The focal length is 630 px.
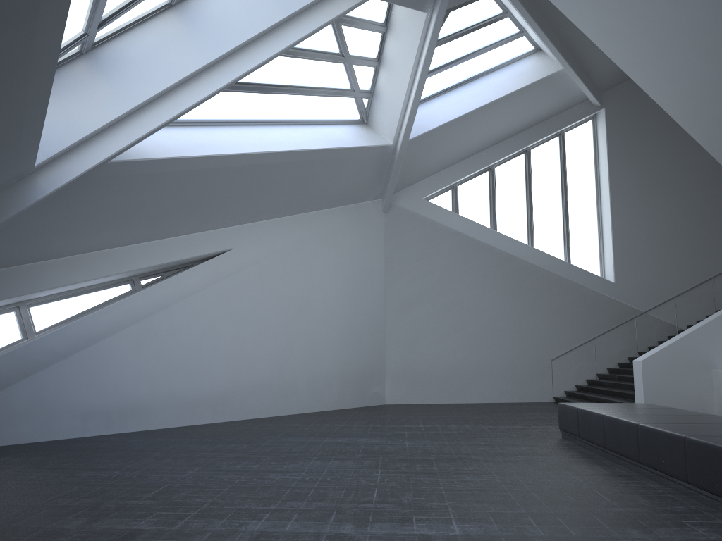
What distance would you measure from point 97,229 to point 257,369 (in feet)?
15.4

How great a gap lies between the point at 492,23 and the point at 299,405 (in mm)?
11280

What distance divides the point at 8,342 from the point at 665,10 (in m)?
12.1

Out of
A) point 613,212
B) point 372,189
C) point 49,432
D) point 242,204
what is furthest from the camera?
point 613,212

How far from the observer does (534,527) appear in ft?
15.8

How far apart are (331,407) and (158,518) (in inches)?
426

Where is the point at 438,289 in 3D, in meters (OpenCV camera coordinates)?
(2.30, 0.58, 18.62)

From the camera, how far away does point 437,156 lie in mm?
18452

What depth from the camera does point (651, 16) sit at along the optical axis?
10.8 meters

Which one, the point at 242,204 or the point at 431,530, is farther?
the point at 242,204

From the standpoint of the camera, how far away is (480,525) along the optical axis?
16.0 feet

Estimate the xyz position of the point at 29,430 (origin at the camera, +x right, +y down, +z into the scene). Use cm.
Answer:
(-508, 245, 960)

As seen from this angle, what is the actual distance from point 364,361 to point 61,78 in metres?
10.6

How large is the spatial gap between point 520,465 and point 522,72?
45.7 feet

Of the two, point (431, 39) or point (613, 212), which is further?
point (613, 212)

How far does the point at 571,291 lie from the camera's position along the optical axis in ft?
64.2

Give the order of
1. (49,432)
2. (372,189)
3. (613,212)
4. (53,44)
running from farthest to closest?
(613,212)
(372,189)
(49,432)
(53,44)

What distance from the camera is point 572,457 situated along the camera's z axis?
826 cm

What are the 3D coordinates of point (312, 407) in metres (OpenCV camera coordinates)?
(-1.17, 3.32, 15.16)

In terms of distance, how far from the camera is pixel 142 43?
9.53 m

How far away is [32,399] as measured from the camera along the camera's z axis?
381 inches

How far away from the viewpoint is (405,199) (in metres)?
18.8

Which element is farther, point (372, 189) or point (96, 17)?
point (372, 189)
